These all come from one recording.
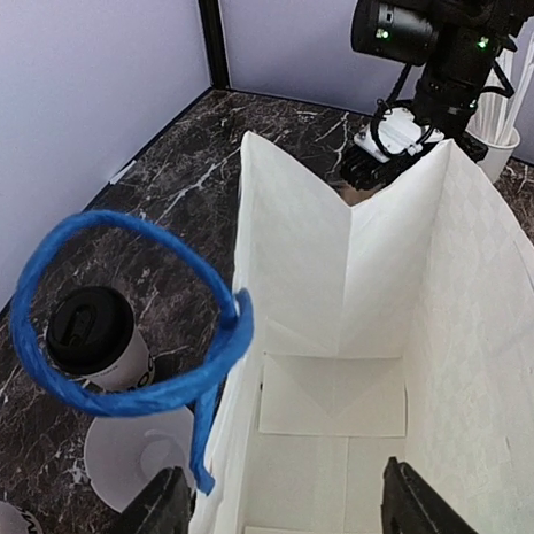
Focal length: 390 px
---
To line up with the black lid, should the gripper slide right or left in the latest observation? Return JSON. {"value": "left"}
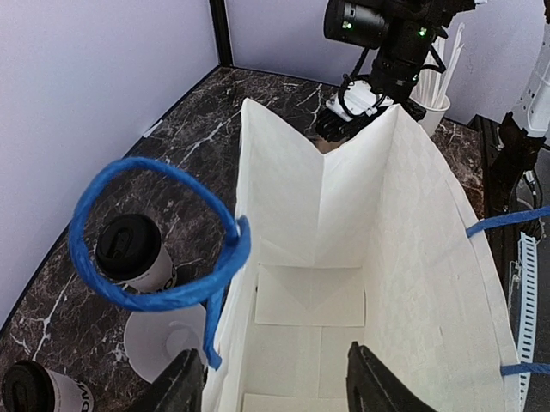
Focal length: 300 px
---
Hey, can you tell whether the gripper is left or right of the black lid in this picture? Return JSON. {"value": "right"}
